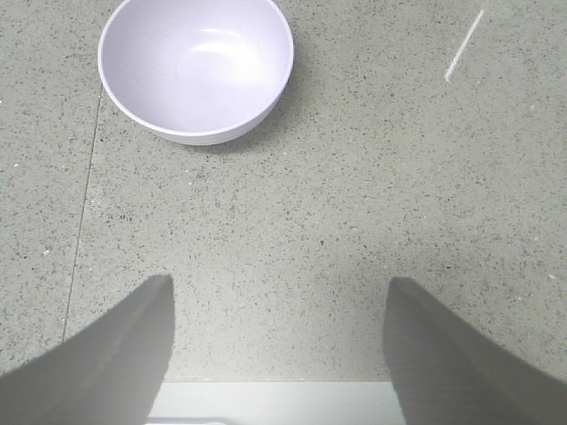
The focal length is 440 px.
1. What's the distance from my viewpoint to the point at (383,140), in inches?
13.6 inches
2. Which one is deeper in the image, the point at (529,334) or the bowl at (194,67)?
The bowl at (194,67)
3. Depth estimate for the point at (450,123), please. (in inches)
13.9 inches
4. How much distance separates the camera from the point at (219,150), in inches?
13.3 inches
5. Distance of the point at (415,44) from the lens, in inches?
14.8 inches
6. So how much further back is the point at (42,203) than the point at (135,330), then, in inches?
9.2 inches
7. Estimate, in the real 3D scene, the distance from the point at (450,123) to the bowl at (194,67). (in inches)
8.2 inches
